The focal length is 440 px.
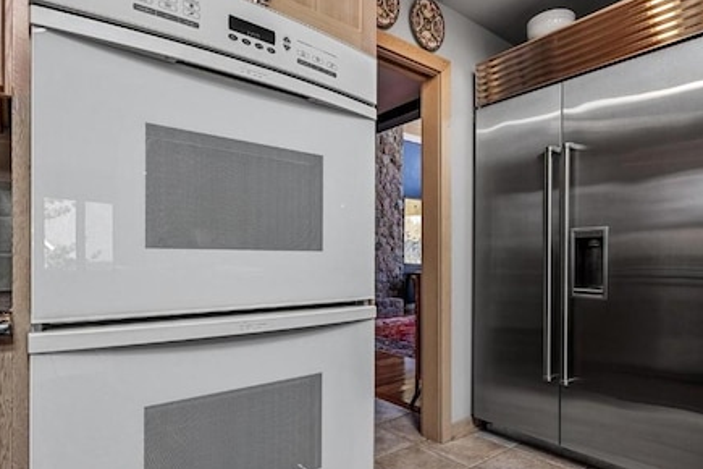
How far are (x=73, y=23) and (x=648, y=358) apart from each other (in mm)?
2165

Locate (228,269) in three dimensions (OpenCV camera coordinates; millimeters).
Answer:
(-259, 76, 926)

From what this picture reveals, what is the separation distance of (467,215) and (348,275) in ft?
5.09

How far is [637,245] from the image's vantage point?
72.3 inches

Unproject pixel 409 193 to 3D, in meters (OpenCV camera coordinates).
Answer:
(1.01, -0.69, 7.68)

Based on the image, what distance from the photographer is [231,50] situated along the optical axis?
3.09 feet

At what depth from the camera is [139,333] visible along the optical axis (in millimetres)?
795

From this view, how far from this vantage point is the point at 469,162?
2.54m

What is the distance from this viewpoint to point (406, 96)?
3.57 metres

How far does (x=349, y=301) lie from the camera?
1.14 meters

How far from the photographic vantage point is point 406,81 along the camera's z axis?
3289mm

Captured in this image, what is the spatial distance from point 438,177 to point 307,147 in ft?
4.72

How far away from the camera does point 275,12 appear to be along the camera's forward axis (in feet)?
3.39

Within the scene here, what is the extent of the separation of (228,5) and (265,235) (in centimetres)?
48

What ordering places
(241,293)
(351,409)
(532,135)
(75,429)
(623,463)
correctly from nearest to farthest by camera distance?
(75,429) → (241,293) → (351,409) → (623,463) → (532,135)

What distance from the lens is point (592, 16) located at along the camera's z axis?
2.04 m

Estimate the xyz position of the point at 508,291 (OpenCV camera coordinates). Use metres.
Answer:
(0.83, 0.31, 2.30)

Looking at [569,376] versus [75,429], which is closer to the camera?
[75,429]

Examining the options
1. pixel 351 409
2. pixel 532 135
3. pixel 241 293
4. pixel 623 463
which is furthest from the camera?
pixel 532 135

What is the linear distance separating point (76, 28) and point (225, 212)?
40 centimetres

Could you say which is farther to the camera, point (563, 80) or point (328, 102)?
point (563, 80)

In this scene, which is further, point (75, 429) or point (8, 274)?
point (8, 274)

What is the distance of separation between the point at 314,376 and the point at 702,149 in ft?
5.60
